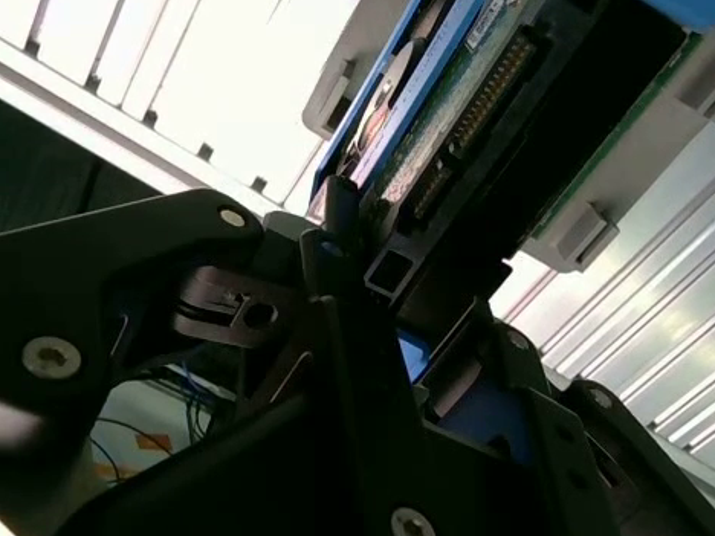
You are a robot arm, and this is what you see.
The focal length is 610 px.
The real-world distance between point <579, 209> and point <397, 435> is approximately 341 mm.
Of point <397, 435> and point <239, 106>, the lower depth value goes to point <397, 435>.
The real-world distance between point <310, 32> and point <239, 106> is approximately 63 mm.
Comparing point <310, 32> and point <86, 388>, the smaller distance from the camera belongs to point <86, 388>.
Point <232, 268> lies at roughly 110 mm from the camera.
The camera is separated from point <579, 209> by 386 mm.
